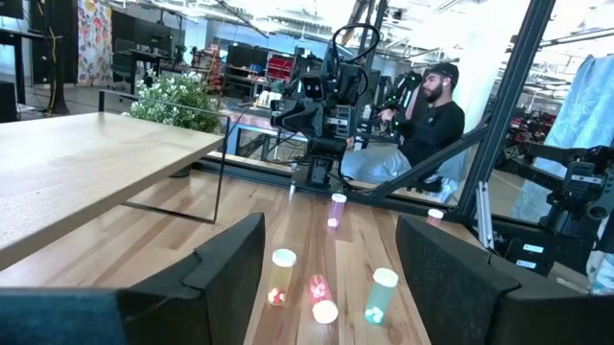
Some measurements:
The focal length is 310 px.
1. At what distance from the camera does the white cap at (284, 257) appear?
(A) 2043 mm
(B) 1135 mm
(C) 630 mm
(D) 350 mm
D
2. In image terms, is the white cap at (284, 257) left of the end effector?
(A) No
(B) Yes
B
